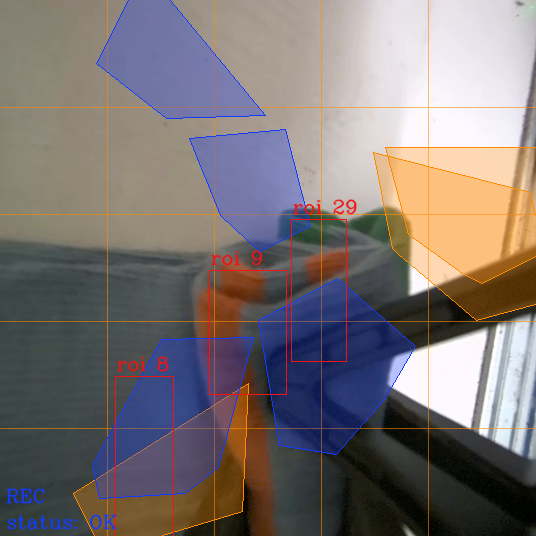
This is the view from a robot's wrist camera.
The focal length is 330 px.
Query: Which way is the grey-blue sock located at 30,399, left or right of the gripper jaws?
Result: Left.
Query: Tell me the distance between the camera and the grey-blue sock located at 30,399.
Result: 7.4 centimeters.
